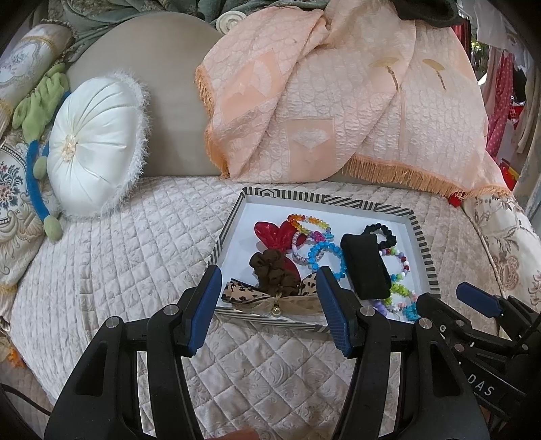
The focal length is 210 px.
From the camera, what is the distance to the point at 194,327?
2.70 inches

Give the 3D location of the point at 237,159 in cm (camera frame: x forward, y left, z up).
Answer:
(43.6, 6.6, 13.6)

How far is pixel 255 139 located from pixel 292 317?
33.0cm

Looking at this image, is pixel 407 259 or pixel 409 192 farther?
pixel 409 192

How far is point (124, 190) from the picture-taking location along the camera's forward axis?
37.9 centimetres

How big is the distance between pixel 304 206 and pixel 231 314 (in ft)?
0.757

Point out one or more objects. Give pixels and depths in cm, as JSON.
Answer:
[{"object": "round white satin cushion", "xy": [95, 149], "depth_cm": 31.7}]

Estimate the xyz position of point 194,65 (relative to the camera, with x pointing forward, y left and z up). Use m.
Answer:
(0.354, 0.166, 0.357)

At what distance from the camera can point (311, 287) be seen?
10.55 inches

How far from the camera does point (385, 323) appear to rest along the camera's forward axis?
64mm

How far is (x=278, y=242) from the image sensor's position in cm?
30.3

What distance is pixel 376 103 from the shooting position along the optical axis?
0.315m

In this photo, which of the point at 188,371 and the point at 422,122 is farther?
the point at 422,122

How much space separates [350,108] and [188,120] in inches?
14.28

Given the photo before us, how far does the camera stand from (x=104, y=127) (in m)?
0.312

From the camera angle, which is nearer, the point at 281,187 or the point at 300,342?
the point at 300,342

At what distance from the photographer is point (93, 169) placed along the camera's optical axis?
328 mm

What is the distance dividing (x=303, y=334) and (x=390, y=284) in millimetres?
134
